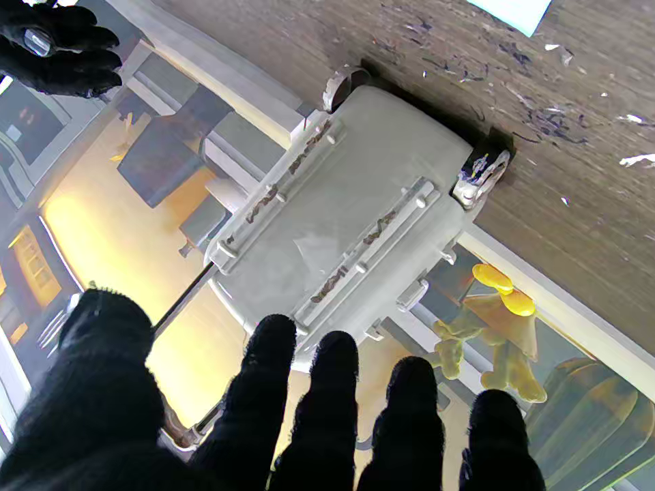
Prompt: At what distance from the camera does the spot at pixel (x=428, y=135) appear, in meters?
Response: 0.346

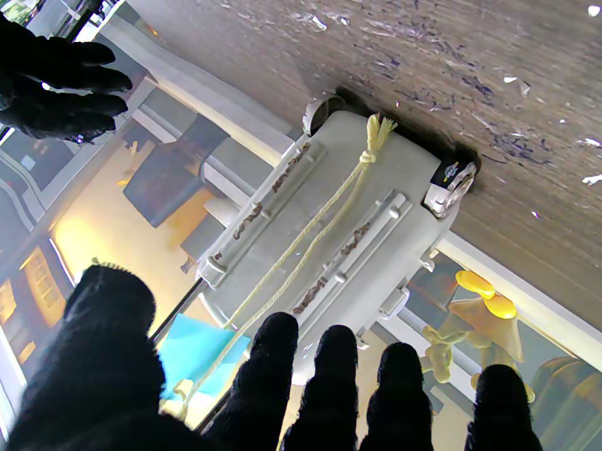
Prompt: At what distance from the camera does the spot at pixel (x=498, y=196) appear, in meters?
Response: 0.320

